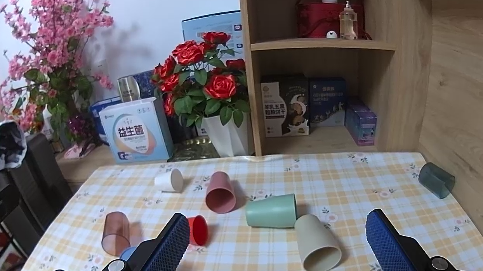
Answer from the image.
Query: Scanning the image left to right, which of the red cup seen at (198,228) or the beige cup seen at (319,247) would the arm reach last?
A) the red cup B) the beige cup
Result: B
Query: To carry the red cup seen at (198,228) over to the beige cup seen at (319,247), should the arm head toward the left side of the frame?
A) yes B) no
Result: B
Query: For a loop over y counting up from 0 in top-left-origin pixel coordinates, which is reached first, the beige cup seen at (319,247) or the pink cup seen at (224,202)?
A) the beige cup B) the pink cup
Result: B
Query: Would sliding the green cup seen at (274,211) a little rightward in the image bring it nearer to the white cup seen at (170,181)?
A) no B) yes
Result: A
